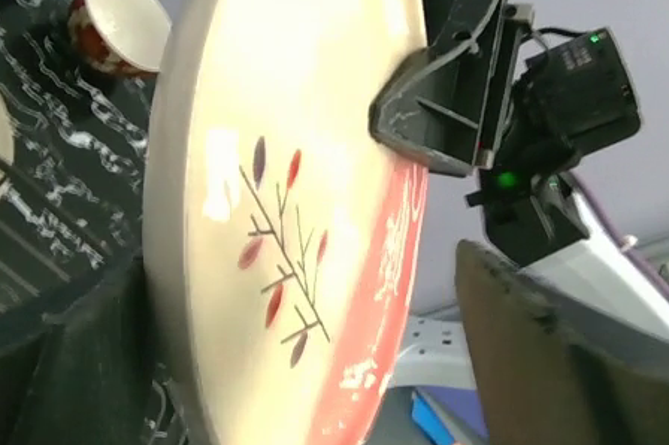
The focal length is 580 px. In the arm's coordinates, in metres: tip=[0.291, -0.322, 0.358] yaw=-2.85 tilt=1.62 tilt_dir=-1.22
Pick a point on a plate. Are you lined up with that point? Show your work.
Plate: pixel (284, 218)
Spot straight below the gripper: (256, 274)
Gap right in the picture ≈ 0.005 m
Gap up in the picture ≈ 0.020 m
Picture right, in the arm's axes = (cos(yaw), sin(yaw)) = (cos(-2.85), sin(-2.85)) = (-0.958, -0.287)
Picture up, in the arm's axes = (-sin(yaw), cos(yaw)) = (0.287, -0.958)
Move = gap right * picture right + gap up * picture up = 0.005 * (-0.958, -0.287) + 0.020 * (0.287, -0.958) = (0.001, -0.021) m
Goal = tip + move = (0.291, -0.322) + (0.001, -0.021) = (0.292, -0.343) m
Length of the move = sqrt(0.001^2 + (-0.021)^2) = 0.021 m
Lined up (within 0.02 m)? 0.021 >= 0.02, so no
